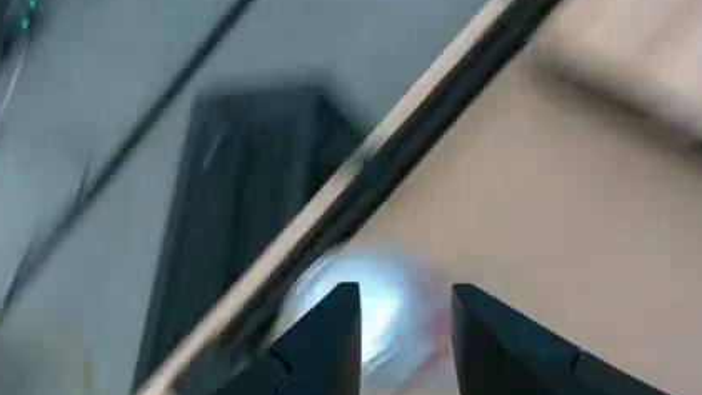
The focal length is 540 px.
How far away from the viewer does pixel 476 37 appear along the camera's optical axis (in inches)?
15.88

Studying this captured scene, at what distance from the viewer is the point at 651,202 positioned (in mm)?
332

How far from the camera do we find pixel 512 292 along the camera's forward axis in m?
0.351

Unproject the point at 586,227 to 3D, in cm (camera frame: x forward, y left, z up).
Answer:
(34.5, -15.1, -1.9)

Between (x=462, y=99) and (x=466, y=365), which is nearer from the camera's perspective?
(x=466, y=365)

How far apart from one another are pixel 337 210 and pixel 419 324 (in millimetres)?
104

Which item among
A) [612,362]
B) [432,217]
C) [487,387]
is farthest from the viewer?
[432,217]

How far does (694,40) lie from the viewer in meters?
0.321

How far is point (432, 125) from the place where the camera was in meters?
0.405

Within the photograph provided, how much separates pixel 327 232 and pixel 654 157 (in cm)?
22.7

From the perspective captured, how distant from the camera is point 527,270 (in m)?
0.352

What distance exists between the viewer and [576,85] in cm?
36.8

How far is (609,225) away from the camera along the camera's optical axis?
33.9 cm

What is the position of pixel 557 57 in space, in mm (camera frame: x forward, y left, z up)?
(368, -141, 95)

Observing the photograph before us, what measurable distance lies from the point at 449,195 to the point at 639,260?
13.2 cm

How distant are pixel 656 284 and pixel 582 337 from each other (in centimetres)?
5.3

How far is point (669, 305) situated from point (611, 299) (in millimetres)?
31

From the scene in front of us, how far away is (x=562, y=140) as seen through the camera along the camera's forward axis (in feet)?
1.217

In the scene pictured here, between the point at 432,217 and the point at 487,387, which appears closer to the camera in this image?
the point at 487,387

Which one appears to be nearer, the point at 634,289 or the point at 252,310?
the point at 634,289

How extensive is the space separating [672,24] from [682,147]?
0.079 metres

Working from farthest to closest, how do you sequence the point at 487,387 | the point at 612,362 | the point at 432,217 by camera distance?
the point at 432,217 → the point at 612,362 → the point at 487,387

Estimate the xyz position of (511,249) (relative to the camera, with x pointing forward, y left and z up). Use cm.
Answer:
(36.2, -10.8, -3.5)
